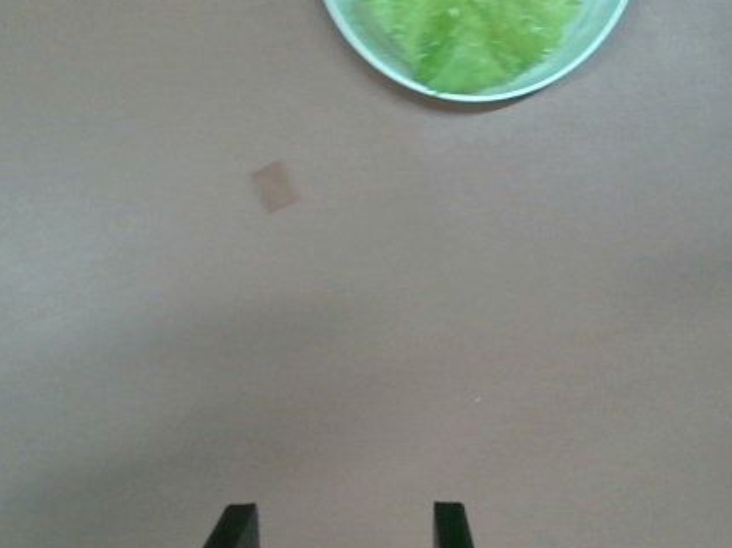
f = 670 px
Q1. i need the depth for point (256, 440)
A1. about 0.469 meters

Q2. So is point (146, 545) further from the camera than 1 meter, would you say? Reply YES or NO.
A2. NO

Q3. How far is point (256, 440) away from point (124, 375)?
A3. about 0.102 meters

